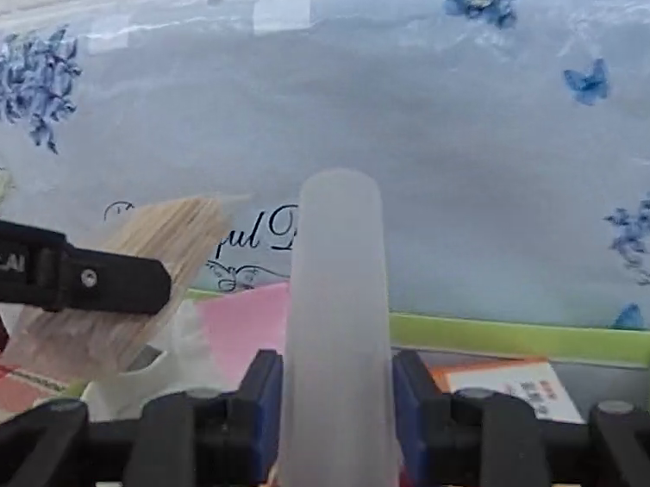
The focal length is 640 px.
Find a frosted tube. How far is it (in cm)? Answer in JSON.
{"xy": [334, 340], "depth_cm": 14.1}
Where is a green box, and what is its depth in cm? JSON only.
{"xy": [548, 337], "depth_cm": 29.4}
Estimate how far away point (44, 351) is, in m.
0.197
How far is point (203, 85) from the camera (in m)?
0.319
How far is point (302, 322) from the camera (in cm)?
14.6
